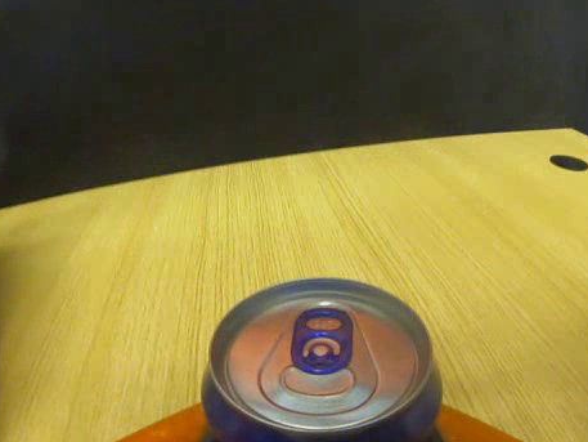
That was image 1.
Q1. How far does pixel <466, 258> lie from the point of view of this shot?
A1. 321 millimeters

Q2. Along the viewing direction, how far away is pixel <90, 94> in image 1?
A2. 447 millimeters

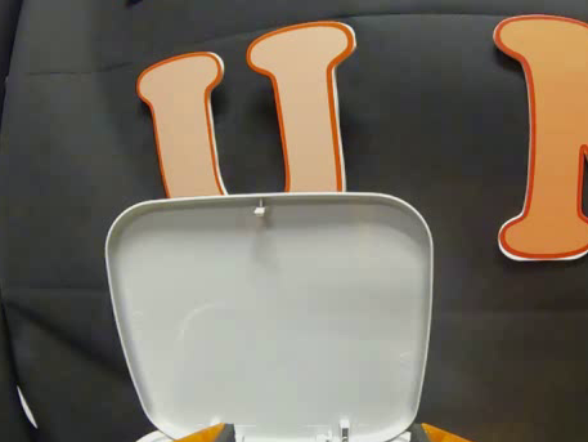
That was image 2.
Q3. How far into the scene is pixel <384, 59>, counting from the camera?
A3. 468 millimeters

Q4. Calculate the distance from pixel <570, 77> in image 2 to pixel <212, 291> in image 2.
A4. 473 millimeters

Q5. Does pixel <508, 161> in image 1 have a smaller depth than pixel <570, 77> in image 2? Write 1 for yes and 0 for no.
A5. 0

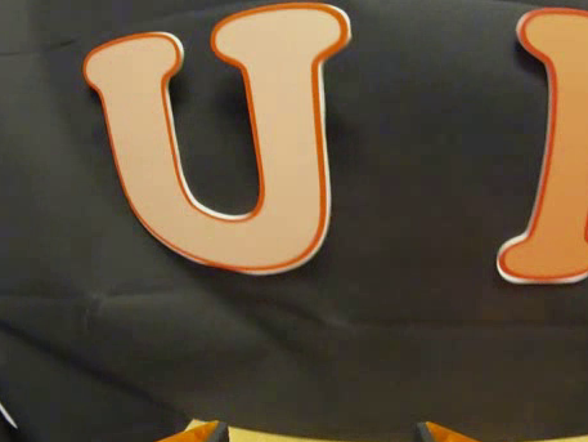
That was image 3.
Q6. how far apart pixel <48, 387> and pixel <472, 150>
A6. 833 millimeters

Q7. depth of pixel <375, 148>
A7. 413 millimeters

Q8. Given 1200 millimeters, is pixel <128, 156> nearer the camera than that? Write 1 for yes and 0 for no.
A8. 1

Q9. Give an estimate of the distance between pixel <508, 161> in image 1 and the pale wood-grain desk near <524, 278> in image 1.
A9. 255 millimeters

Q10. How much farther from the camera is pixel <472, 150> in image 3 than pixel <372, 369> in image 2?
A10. 112 millimeters

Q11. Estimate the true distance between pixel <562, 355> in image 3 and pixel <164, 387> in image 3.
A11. 629 millimeters

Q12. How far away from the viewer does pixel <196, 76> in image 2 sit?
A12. 559 millimeters

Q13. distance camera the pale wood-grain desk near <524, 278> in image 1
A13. 286 millimeters

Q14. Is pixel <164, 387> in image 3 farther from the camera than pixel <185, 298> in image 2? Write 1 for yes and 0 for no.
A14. 1

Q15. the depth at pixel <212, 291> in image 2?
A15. 267 millimeters

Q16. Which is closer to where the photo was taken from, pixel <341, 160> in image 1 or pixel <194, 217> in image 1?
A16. pixel <194, 217> in image 1

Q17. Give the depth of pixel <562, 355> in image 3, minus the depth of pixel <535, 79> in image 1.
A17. -71 millimeters

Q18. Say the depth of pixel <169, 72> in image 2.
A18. 574 millimeters

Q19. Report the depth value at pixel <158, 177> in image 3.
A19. 496 millimeters

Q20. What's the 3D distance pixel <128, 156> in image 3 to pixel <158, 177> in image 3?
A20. 55 millimeters

